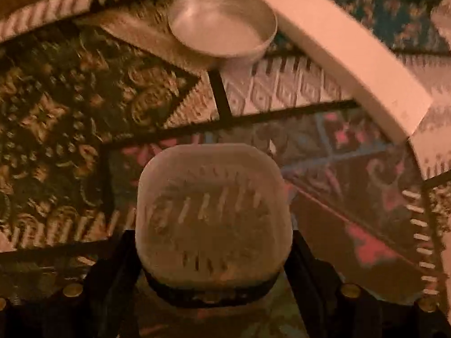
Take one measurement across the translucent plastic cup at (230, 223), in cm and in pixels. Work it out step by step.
True span ≈ 5.6 cm
Edge pixels: (135, 227), (291, 222)
Span in the image = sqrt((291 - 135)^2 + (227 - 222)^2) = 156 px
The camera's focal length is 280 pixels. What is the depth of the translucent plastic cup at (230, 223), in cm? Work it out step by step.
Distance from the camera = focal length * true span / span in the image = 280 * 5.6 / 156 = 10.1 cm
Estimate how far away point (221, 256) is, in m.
0.090
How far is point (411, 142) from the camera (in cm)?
15.7
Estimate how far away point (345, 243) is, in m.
0.137
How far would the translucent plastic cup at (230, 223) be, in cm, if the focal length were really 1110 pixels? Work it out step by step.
Distance from the camera = focal length * true span / span in the image = 1110 * 5.6 / 156 = 39.8 cm
